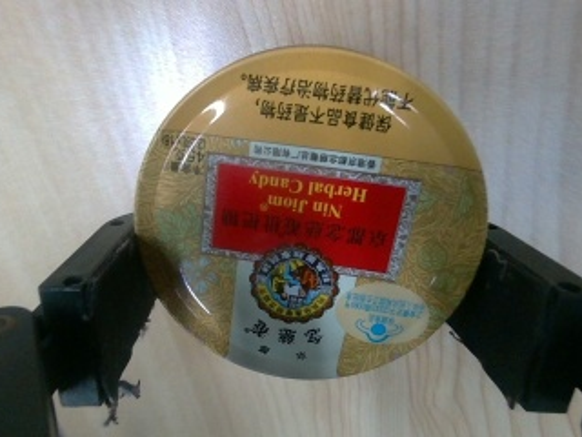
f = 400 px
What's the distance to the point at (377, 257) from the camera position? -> 8.1 cm
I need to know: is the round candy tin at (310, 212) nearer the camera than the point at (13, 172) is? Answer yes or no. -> yes
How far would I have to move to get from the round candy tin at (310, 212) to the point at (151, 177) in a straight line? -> 3.2 cm
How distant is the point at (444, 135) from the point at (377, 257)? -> 2.6 cm
